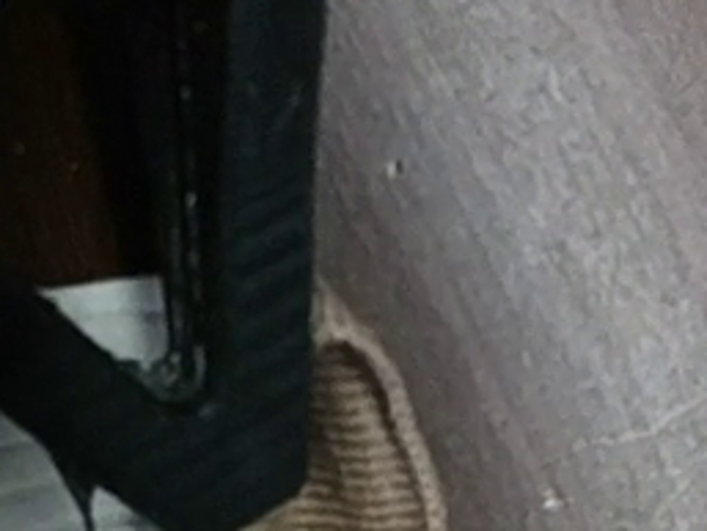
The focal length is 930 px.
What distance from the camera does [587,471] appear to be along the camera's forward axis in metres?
0.123

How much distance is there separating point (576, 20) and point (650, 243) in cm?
3.4

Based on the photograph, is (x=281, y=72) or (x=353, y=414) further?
(x=353, y=414)

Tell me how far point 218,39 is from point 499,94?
0.066 m

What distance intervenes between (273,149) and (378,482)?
0.051m

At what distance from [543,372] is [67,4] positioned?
0.290 feet

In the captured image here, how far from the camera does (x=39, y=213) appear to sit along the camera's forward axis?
0.129 meters

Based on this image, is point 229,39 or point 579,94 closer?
point 229,39

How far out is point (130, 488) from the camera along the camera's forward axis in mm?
83

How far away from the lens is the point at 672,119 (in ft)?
0.428

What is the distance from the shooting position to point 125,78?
0.132 m

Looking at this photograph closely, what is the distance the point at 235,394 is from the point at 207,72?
0.099 ft

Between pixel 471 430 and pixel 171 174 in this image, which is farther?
pixel 471 430

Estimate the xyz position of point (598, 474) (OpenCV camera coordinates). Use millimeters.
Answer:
(34, 28, 123)

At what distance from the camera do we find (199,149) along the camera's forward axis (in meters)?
0.079

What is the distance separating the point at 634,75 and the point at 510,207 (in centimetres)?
2.8

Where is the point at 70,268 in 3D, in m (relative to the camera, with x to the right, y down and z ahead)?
(-0.040, 0.000, 0.128)

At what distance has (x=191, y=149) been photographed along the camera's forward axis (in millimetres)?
81

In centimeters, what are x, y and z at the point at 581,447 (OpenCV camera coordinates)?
(3.2, 2.4, 12.4)

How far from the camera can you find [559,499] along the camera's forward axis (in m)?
0.123

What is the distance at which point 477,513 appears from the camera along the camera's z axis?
0.402 ft
